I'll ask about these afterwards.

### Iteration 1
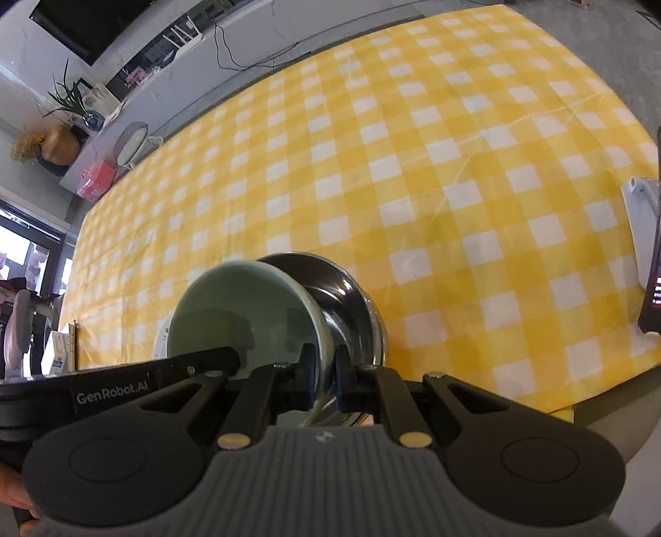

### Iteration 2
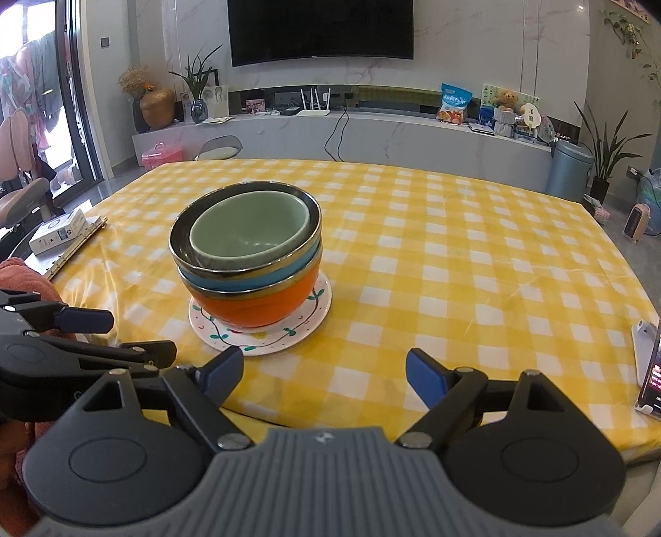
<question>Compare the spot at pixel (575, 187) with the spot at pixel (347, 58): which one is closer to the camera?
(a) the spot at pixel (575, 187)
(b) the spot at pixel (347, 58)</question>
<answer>a</answer>
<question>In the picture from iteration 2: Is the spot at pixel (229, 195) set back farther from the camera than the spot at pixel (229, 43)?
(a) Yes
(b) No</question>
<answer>b</answer>
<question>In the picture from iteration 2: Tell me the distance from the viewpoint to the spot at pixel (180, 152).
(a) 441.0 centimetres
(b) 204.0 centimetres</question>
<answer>b</answer>
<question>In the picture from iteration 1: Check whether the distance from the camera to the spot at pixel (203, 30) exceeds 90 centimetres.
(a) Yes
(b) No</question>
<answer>a</answer>
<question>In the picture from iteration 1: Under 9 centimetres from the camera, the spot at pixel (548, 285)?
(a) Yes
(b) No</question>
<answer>b</answer>
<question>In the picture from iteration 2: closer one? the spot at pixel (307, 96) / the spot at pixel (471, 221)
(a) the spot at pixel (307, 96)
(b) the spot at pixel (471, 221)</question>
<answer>b</answer>
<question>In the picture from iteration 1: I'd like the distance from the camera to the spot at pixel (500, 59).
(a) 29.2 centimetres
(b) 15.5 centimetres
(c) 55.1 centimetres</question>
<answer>a</answer>
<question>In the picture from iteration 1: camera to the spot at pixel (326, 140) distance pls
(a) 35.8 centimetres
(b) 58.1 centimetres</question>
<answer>a</answer>
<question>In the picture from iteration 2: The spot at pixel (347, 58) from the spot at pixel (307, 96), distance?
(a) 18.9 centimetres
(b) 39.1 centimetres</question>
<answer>b</answer>
